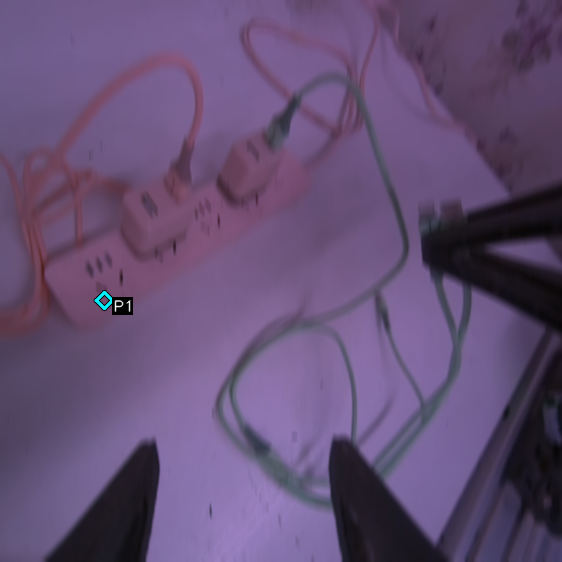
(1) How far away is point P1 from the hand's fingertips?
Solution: around 0.143 m
